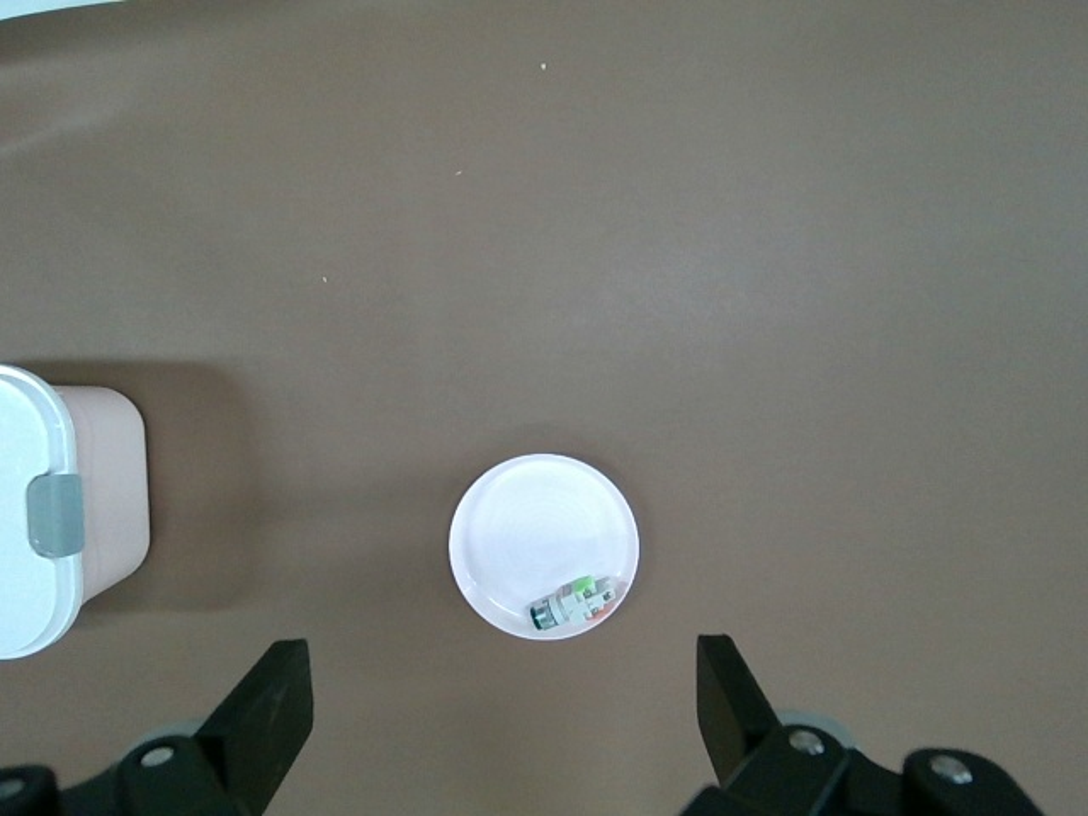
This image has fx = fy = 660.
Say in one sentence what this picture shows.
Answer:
A robot gripper's open black fingers are in front of a brownish-grey surface with a round white plate holding a small item and a pale lidded container at the left.
I'm wondering whether the white plate at column 544, row 544 is less wide than 10 cm. Yes or no?
Answer:
no
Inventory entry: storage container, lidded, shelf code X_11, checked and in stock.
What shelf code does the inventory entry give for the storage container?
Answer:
The shelf code given is X_11.
Tell me the distance from the camera to the white plate at column 544, row 544. Use a full sentence.
Answer:
The z-distance from the camera to the white plate at column 544, row 544 is 65.1 cm.
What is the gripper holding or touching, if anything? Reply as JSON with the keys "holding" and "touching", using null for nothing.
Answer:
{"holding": null, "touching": null}
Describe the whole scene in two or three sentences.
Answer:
The view is of a plain brownish-grey surface with a few tiny pale specks on it. A round white plate with a small white, green and dark-ended item sits below the middle, and a pale container with a light lid and a grey-green latch is partly cut off at the left edge. Two black gripper fingers reach in from the bottom corners.
